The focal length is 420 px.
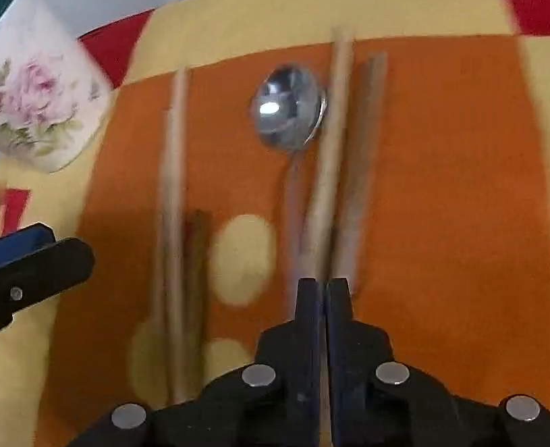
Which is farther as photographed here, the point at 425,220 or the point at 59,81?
the point at 59,81

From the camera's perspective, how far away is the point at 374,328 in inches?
3.71

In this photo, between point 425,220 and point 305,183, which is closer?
point 425,220

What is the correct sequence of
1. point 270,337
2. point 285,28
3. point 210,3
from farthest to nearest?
point 210,3 → point 285,28 → point 270,337

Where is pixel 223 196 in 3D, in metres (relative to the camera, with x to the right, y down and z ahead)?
(-0.025, -0.013, 0.202)

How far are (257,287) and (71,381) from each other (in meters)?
0.130

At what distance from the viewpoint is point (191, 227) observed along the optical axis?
20.4 cm

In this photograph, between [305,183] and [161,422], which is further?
[305,183]

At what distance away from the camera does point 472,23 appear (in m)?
0.174

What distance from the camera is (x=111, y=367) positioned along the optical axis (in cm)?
19.5

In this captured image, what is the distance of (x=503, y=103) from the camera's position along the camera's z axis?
0.153 meters

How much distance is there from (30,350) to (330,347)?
9.03 inches

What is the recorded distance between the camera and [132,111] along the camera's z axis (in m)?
0.268

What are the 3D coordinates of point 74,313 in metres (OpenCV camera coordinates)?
(-0.118, 0.055, 0.222)

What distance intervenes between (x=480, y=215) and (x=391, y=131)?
5.6 cm

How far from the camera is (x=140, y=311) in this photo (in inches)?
7.85

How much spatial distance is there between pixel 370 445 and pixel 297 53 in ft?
0.665

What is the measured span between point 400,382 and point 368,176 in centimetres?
11.0

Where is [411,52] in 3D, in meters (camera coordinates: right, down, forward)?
(0.067, -0.084, 0.184)

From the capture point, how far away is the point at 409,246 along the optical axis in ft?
0.501

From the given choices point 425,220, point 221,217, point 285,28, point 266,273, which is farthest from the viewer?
point 285,28

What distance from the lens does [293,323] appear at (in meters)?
0.097
